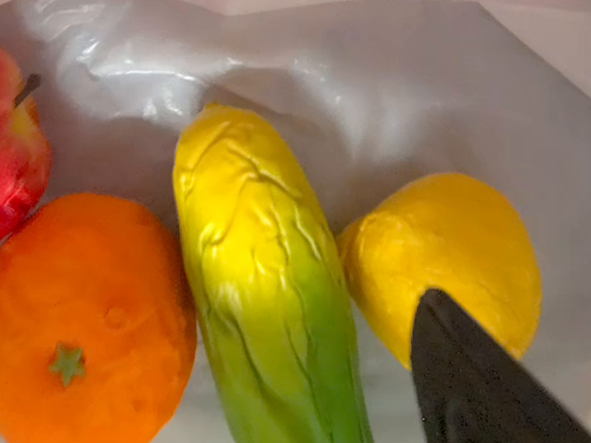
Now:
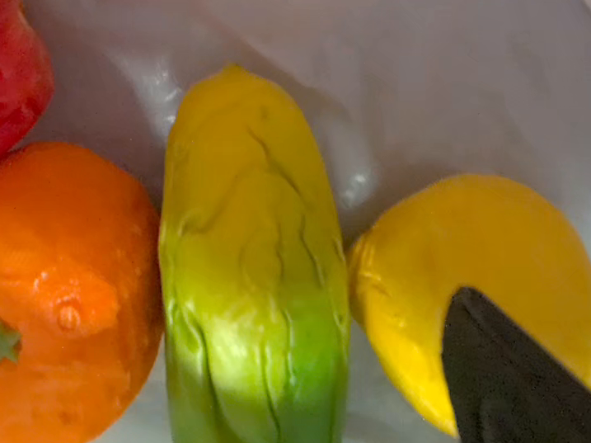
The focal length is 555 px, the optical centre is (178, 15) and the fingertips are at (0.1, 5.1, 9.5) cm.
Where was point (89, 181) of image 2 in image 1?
[111, 219]
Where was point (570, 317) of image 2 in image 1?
[513, 289]
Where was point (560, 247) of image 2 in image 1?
[502, 229]
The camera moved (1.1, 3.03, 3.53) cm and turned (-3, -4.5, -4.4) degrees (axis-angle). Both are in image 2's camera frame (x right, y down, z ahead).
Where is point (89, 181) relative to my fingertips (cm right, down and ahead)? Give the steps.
In image 1: (111, 219)
Lens distortion: small, but non-square pixels can throw off triangulation
Depth by eye ≈ 13.6 cm
Right of the camera ≈ -2.2 cm
Down from the camera ≈ 3.8 cm
Offset = (right, down, depth) − fingertips = (-2.2, 3.8, 13.6) − (0.1, 5.1, 9.5) = (-2.3, -1.3, 4.1) cm
Between the fingers? no
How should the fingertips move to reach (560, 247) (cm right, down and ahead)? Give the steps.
In image 1: (502, 229)
Lens distortion: small, but non-square pixels can throw off triangulation
Depth by eye ≈ 12.6 cm
Right of the camera ≈ 8.7 cm
Down from the camera ≈ 4.9 cm
Offset = (right, down, depth) − fingertips = (8.7, 4.9, 12.6) − (0.1, 5.1, 9.5) = (8.6, -0.2, 3.1) cm
Between the fingers? no
